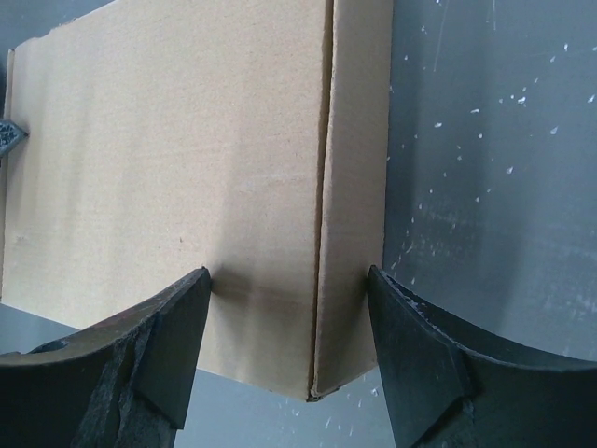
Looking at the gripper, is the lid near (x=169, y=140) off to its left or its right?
I'd say left.
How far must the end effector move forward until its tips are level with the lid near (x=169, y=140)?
58 millimeters or so.
